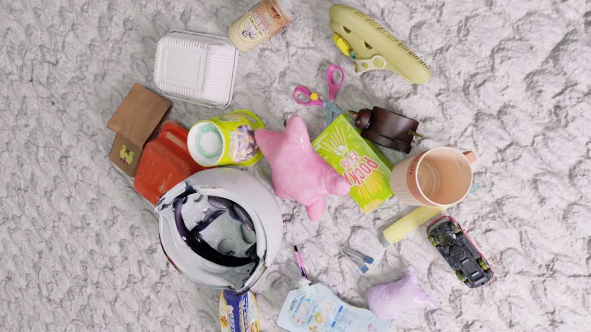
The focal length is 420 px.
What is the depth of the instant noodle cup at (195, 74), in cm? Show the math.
Endpoints: (154, 61), (235, 73)
True size: about 15.9 cm
Apparent size = sqrt((235 - 154)^2 + (73 - 61)^2) = 82 px
Depth = focal length * true size / apparent size = 420 * 15.9 / 82 = 81.4 cm
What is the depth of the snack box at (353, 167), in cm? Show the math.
Endpoints: (326, 127), (387, 198)
True size: about 15.9 cm
Apparent size = sqrt((387 - 326)^2 + (198 - 127)^2) = 94 px
Depth = focal length * true size / apparent size = 420 * 15.9 / 94 = 71.0 cm
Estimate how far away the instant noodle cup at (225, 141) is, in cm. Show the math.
Endpoints: (191, 128), (264, 128)
True size: about 13.4 cm
Apparent size = 264 - 191 = 73 px
Depth = focal length * true size / apparent size = 420 * 13.4 / 73 = 77.1 cm
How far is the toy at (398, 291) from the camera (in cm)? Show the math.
Endpoints: (369, 308), (417, 278)
True size: about 9.6 cm
Apparent size = sqrt((417 - 369)^2 + (308 - 278)^2) = 57 px
Depth = focal length * true size / apparent size = 420 * 9.6 / 57 = 70.7 cm
